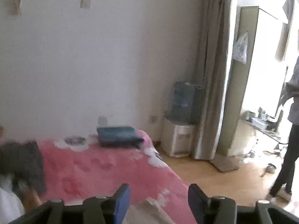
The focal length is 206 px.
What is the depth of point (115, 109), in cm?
200.9
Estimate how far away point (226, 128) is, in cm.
218.8
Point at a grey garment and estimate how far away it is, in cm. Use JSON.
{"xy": [22, 164], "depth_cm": 63.6}
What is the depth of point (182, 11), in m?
1.807
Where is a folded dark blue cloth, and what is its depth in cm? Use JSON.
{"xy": [117, 137], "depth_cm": 119.3}
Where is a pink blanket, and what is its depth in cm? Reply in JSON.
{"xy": [101, 169], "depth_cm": 96.2}
